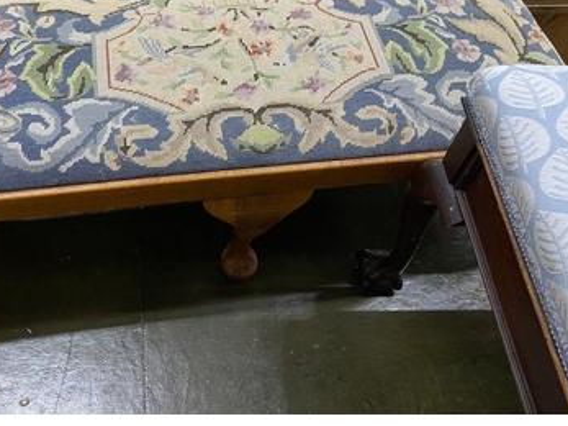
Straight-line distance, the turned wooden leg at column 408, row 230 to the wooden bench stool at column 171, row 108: 0.395m.
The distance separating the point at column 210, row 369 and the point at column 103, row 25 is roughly 0.537m.
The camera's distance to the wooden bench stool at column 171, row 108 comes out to 1.083m.
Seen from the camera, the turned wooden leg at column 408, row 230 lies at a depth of 1.184m.
